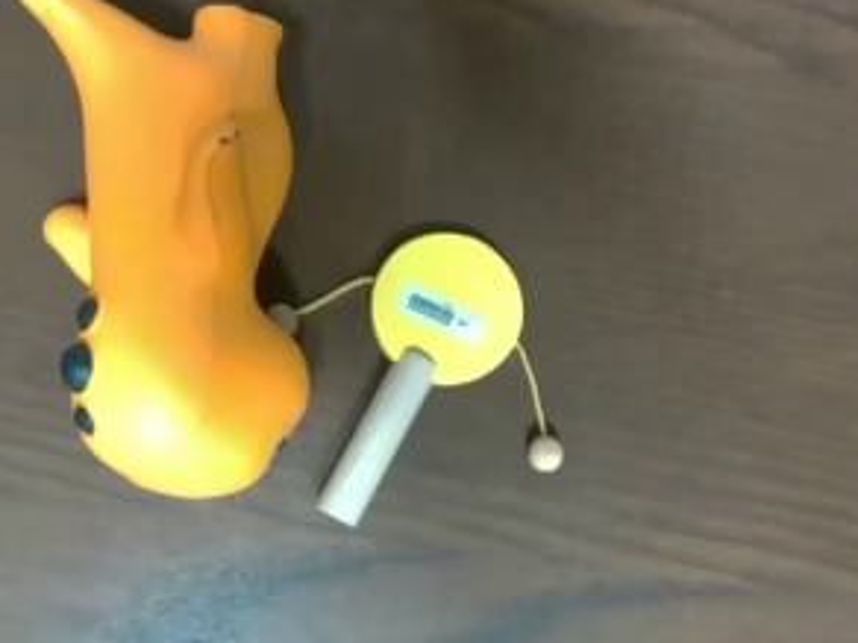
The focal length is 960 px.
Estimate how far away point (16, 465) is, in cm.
31.1
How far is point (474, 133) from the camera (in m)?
0.327
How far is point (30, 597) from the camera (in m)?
0.309
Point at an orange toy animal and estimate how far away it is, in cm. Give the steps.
Position in the image: (183, 368)
Opposite edges: (151, 32), (190, 497)
Size in the image = √((190 - 151)² + (497 - 32)²) = 467 px
Physical size ≈ 13.0 cm
Distance from the camera = focal length × physical size / size in the image = 960 × 13.0 / 467 = 26.7 cm
